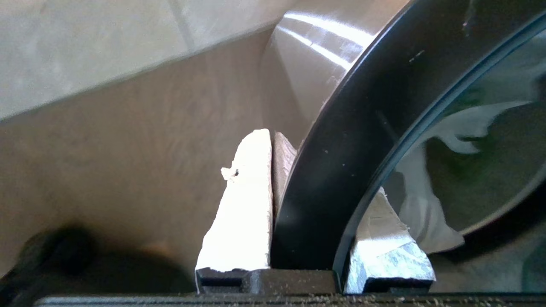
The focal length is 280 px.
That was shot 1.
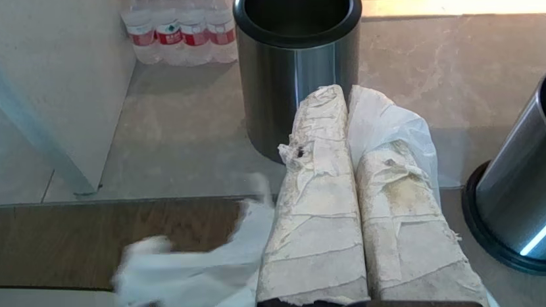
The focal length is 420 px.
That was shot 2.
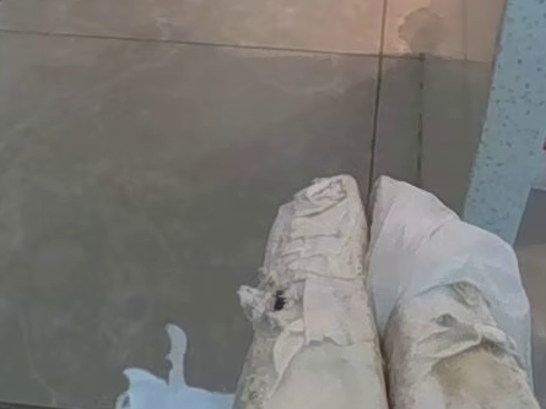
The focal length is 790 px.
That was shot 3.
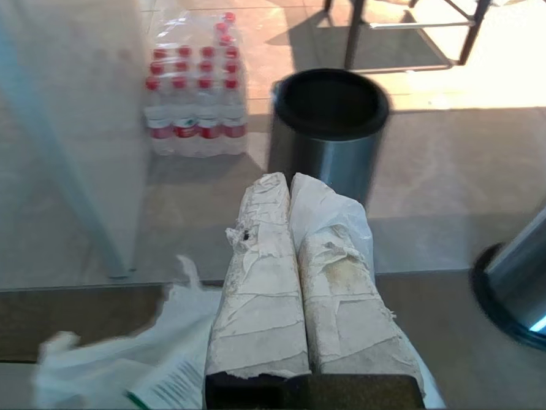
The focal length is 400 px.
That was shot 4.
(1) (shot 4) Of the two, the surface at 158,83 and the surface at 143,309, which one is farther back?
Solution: The surface at 158,83
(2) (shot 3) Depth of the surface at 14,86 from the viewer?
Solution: Around 1.170 m
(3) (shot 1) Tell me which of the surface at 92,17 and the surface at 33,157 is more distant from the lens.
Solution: The surface at 33,157
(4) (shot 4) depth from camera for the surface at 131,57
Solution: Around 0.898 m
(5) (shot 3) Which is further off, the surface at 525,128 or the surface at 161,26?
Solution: The surface at 161,26
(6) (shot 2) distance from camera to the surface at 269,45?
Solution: Around 0.627 m
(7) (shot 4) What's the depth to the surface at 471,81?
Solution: Around 1.314 m
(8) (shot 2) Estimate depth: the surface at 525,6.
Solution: Around 1.126 m
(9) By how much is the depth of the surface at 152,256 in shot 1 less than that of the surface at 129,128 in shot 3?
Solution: 0.446 m
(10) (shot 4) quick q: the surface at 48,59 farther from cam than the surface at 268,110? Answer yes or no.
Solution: No
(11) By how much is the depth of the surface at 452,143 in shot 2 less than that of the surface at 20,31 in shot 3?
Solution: 0.386 m
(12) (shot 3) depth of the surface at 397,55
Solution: Around 1.204 m
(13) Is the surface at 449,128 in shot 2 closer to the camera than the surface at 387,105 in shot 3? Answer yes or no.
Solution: Yes
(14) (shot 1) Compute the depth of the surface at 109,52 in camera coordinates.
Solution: Around 0.471 m
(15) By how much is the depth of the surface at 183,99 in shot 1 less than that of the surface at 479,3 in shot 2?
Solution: 0.644 m
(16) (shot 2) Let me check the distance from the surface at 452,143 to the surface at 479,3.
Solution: Around 0.529 m
